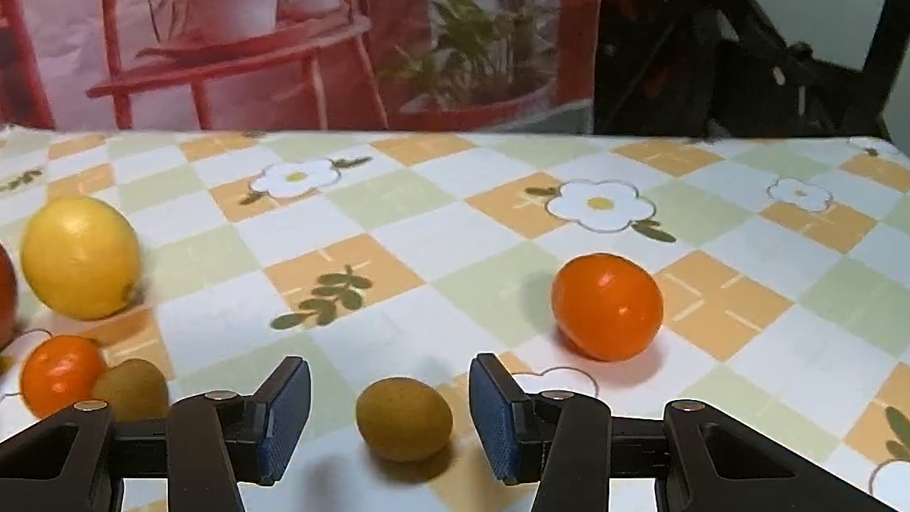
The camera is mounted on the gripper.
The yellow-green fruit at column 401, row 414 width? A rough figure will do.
That'd be about 3 centimetres.
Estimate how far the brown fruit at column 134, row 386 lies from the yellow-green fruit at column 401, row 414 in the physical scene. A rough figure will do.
Best guess: 9 centimetres.
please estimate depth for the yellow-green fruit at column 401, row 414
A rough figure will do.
I'd say 17 centimetres.
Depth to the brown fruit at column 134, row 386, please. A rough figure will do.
That's 18 centimetres.
